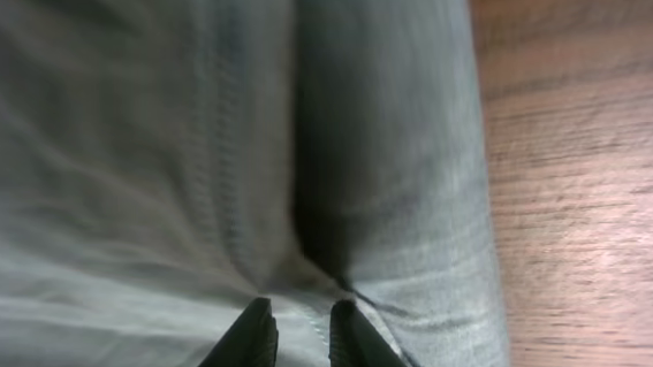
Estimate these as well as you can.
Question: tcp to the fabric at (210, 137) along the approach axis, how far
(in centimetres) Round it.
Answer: It's 2 cm.

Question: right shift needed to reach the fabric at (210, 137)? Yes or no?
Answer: No.

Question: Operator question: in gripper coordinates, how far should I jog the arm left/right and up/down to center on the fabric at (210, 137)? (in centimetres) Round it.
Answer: Move 2 cm to the left and 4 cm up.

